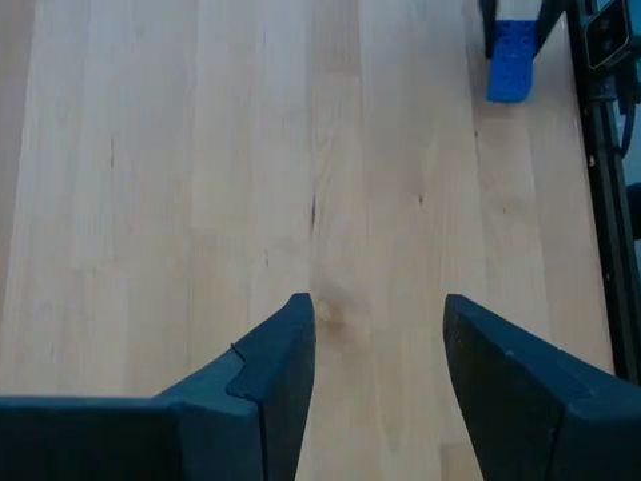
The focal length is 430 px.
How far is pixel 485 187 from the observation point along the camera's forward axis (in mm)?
357

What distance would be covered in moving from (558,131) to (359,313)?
23.5 centimetres

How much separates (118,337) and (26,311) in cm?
7.4

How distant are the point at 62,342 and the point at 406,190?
0.964 feet

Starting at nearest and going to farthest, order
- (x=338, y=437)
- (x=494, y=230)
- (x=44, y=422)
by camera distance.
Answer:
(x=44, y=422)
(x=338, y=437)
(x=494, y=230)

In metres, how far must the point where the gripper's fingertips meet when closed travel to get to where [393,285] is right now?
0.237

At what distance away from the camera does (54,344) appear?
33.2cm

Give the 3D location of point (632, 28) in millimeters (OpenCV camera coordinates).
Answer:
(239, -163, 321)

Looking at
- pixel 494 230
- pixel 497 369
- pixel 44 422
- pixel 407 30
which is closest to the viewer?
pixel 44 422

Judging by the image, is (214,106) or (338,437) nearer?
(338,437)

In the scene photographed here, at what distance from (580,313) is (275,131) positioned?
0.951 ft

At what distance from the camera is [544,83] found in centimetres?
37.6

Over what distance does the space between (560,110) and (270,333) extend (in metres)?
0.386

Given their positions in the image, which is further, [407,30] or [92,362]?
[407,30]

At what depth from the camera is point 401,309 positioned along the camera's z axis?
338mm

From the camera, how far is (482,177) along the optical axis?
359 millimetres

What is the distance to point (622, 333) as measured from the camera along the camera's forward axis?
331 millimetres

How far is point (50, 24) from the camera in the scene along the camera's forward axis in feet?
1.259

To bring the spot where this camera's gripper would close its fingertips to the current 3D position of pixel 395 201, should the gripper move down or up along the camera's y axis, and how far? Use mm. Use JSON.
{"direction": "up", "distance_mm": 53}

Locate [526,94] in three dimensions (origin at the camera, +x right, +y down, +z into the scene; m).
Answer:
(0.176, -0.124, 0.361)

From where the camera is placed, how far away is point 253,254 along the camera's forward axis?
0.346 m

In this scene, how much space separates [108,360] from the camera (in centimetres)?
33.0

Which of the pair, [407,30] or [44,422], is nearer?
[44,422]

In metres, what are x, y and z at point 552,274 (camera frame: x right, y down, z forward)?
(0.189, 0.028, 0.344)

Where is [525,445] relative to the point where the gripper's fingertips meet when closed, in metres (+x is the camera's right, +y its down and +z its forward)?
(0.017, 0.011, -0.045)

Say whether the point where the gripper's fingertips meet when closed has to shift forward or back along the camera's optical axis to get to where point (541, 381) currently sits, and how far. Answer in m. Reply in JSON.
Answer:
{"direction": "back", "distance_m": 0.046}

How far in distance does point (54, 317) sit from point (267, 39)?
287 mm
